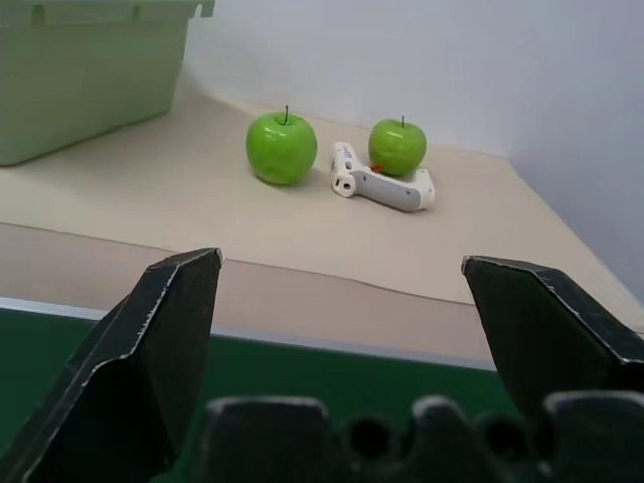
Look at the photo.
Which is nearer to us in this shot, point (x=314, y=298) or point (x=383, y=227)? Point (x=314, y=298) is closer.
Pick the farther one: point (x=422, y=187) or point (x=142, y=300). Point (x=422, y=187).
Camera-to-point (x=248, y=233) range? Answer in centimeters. Point (x=248, y=233) sits about 34.4 centimetres away.
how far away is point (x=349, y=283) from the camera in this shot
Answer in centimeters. Roughly 32.7 centimetres from the viewpoint.
